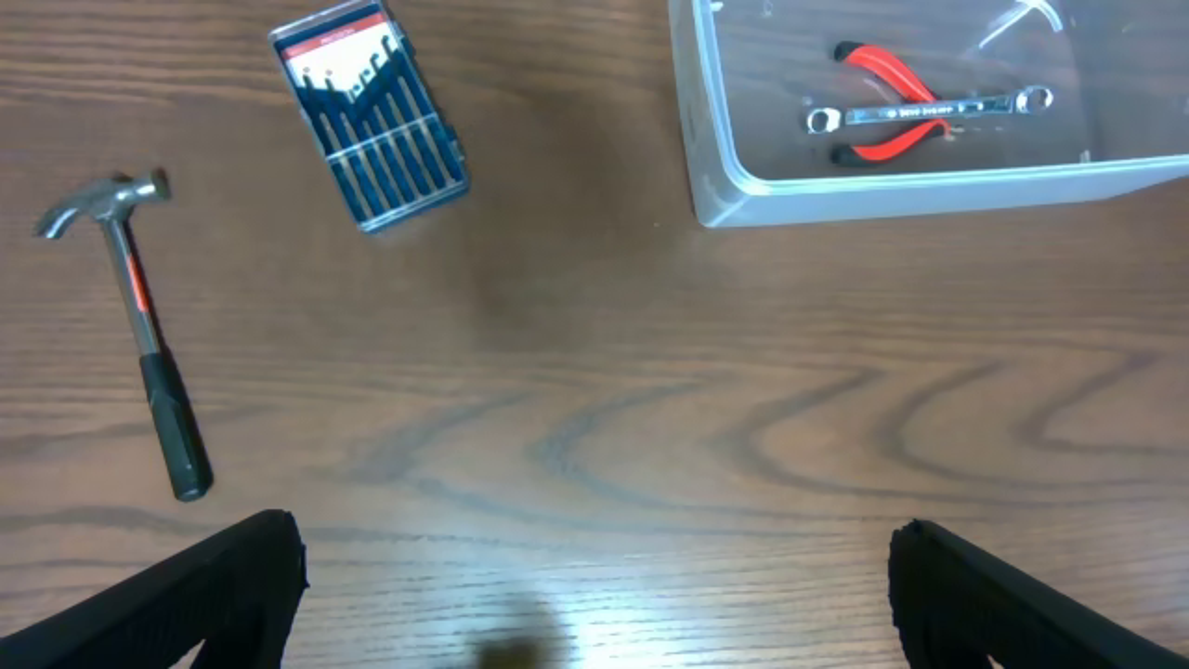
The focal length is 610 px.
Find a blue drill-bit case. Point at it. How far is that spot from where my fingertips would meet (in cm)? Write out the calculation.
Where the fingertips would meet: at (592, 548), depth ≈ 9.5 cm
Blue drill-bit case: at (385, 138), depth ≈ 35.0 cm
Ahead = object depth − fingertip depth = 35.0 − 9.5 = 25.5 cm
Right of the fingertips ≈ -12.3 cm
Down from the fingertips ≈ -14.8 cm
Distance = √(ahead² + right² + down²) = √(25.5² + (-12.3)² + (-14.8)²) = 31.9 cm
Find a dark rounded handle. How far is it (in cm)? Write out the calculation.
Position in the image: (188, 463)
Edge pixels: (157, 354), (197, 499)
Apparent span = √((197 − 157)² + (499 − 354)²) = 150 px
Real span ≈ 8.2 cm
Distance = focal length × real span / apparent span = 610 × 8.2 / 150 = 33.3 cm
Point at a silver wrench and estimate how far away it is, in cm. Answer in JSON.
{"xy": [1030, 101], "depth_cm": 41.0}
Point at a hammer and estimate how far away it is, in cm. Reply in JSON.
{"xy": [108, 197], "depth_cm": 33.4}
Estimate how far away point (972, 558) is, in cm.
7.7
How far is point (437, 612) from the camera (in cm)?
33.0
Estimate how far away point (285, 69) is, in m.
0.356
